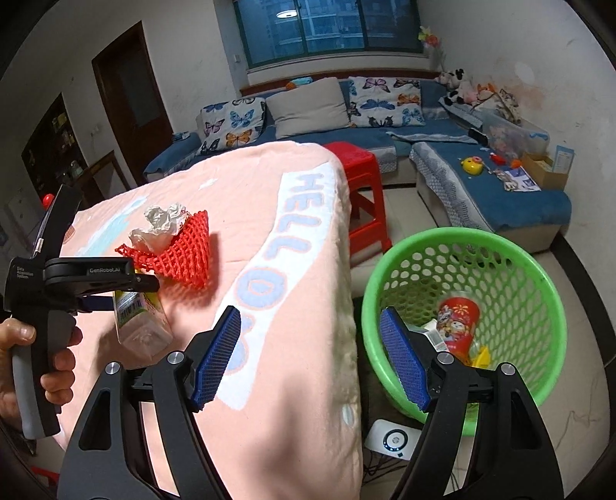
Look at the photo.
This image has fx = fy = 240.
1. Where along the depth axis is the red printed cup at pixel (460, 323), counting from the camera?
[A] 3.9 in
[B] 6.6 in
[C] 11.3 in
[C] 11.3 in
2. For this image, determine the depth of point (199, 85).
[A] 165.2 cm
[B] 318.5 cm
[A] 165.2 cm
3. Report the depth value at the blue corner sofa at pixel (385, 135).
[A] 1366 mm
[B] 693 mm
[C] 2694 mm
[A] 1366 mm
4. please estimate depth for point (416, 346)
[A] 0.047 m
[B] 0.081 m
[B] 0.081 m
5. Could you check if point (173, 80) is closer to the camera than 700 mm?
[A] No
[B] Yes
[A] No
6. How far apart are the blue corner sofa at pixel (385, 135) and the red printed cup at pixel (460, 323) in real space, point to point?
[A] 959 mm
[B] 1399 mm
[B] 1399 mm
